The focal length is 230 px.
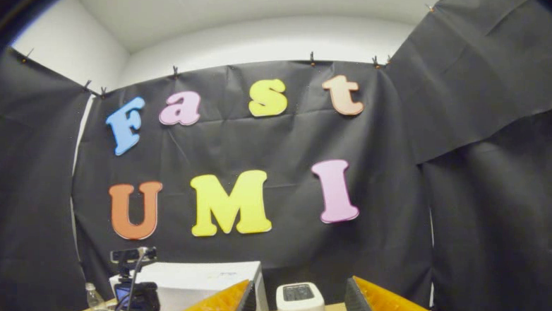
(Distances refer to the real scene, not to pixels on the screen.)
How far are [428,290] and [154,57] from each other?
2775mm

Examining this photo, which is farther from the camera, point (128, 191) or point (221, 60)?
point (221, 60)

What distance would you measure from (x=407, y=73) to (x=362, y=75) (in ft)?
0.984

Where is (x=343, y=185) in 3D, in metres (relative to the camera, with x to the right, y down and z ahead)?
(0.301, 0.147, 0.973)

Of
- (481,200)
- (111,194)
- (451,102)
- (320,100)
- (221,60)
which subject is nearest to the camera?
(481,200)

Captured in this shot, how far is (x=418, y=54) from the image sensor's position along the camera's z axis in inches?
34.56

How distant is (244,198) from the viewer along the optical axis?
98.1 cm

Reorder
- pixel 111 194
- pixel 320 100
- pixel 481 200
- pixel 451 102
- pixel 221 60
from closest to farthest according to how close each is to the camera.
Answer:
pixel 481 200
pixel 451 102
pixel 111 194
pixel 320 100
pixel 221 60

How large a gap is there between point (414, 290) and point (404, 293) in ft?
0.179

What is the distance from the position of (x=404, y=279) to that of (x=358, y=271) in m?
0.254

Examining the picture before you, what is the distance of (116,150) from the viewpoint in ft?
3.253

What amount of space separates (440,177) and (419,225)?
0.914 ft

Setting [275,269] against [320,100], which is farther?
[320,100]

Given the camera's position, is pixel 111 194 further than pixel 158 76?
No

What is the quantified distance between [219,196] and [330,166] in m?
0.524

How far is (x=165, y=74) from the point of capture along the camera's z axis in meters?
1.283

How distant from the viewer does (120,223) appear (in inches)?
33.96

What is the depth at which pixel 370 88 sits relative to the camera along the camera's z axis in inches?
46.66

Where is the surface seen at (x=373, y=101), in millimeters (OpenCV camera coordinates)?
(521, -356, 1139)

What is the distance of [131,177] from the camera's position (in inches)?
38.08

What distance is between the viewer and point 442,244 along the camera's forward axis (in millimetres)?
737

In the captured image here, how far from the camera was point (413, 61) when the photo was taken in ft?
3.063

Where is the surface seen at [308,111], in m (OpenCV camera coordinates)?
(0.161, -0.261, 1.142)
